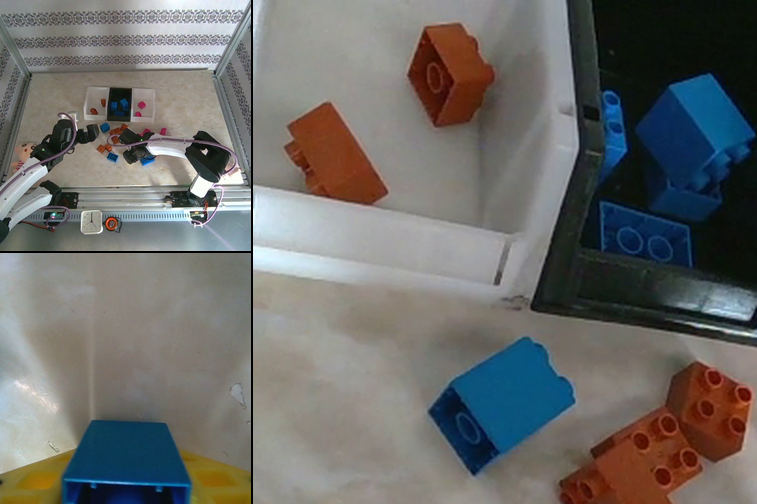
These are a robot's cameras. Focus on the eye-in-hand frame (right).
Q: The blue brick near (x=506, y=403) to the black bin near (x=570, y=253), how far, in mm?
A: Around 64 mm
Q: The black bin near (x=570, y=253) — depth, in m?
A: Around 0.284 m
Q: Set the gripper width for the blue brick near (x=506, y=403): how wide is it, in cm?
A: Around 3.2 cm
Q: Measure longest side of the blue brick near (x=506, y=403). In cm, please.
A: Around 5.0 cm
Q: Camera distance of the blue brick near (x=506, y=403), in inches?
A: Around 10.5 in
